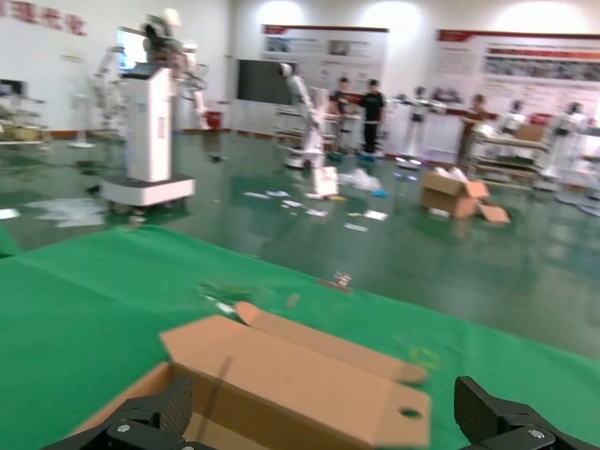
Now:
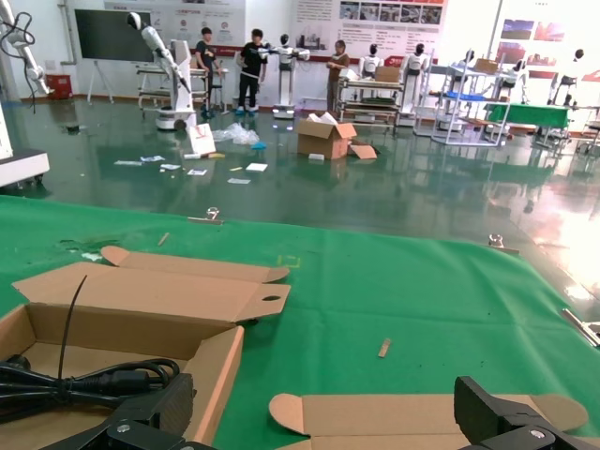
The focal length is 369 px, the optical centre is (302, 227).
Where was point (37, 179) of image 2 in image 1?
[182, 200]
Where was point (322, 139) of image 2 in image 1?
[448, 195]
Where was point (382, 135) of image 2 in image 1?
[515, 196]
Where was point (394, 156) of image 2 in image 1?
[527, 221]
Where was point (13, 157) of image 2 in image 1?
[170, 179]
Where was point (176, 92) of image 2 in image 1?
[308, 134]
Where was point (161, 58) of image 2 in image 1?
[300, 103]
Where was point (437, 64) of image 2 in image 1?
[594, 125]
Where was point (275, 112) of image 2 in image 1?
[399, 160]
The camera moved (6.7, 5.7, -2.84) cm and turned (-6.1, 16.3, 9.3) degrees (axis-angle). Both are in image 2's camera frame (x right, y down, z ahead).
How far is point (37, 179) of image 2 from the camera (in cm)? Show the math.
Same point in image 1: (182, 200)
Lens distortion: small
Without the rotation = (182, 200) rotated by (6.1, -16.3, -9.3) degrees = (41, 185)
Parallax in y = 185 - 179 = 6 px, too small to triangulate
Depth by eye ≈ 297.1 cm
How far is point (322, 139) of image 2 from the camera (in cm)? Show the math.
Same point in image 1: (448, 195)
Lens distortion: small
Without the rotation = (448, 195) rotated by (6.1, -16.3, -9.3) degrees = (328, 144)
Parallax in x = 328 - 322 = 6 px, too small to triangulate
Depth by eye ≈ 409.4 cm
